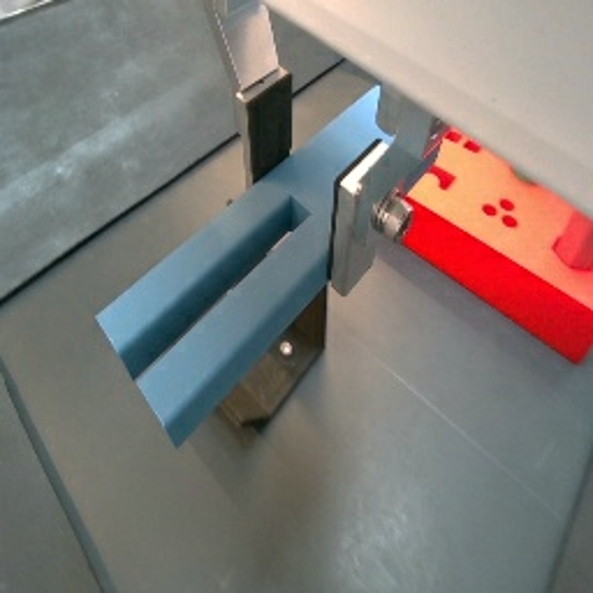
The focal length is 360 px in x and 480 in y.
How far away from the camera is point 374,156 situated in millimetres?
115

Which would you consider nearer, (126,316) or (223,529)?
(126,316)

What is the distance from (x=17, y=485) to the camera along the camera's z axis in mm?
269

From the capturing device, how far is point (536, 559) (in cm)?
25.2

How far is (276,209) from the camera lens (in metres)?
0.148

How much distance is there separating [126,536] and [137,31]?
1.530ft

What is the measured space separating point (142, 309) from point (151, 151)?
1.337 ft

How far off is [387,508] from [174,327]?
0.217 m

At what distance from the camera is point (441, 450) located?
0.963ft

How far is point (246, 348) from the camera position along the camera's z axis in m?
0.122

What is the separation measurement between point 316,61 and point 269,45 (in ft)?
1.797

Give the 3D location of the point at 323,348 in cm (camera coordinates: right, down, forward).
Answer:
(3.2, 3.7, 34.3)

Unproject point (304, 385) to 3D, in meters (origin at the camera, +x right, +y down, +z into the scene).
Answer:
(0.014, 0.061, 0.329)

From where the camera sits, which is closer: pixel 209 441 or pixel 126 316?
pixel 126 316

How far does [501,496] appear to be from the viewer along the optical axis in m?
0.273

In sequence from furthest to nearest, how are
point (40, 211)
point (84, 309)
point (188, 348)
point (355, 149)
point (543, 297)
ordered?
point (40, 211) → point (84, 309) → point (543, 297) → point (355, 149) → point (188, 348)

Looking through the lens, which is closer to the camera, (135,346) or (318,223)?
(135,346)

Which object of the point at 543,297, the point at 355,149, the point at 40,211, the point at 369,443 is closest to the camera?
the point at 355,149

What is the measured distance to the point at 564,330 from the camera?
0.321 m

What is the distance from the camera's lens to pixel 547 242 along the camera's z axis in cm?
33.7

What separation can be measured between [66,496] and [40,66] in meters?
0.375

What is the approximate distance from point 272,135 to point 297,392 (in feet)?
0.688

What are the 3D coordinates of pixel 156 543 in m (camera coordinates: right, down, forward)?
(-0.099, 0.138, 0.267)
